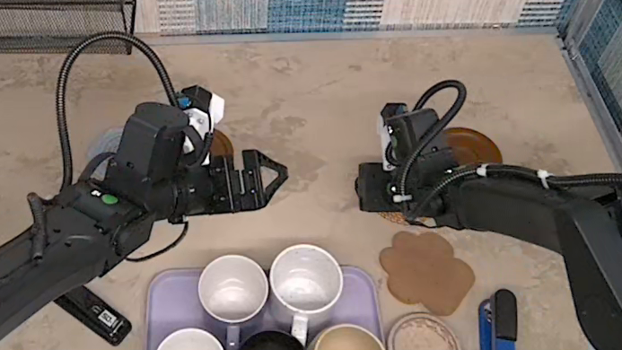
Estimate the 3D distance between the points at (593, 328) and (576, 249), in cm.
6.5
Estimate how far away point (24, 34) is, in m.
1.238
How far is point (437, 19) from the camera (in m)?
1.255
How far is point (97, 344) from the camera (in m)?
0.884
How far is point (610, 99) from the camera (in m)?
1.168
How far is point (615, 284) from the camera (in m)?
0.507
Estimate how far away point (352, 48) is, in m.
1.226
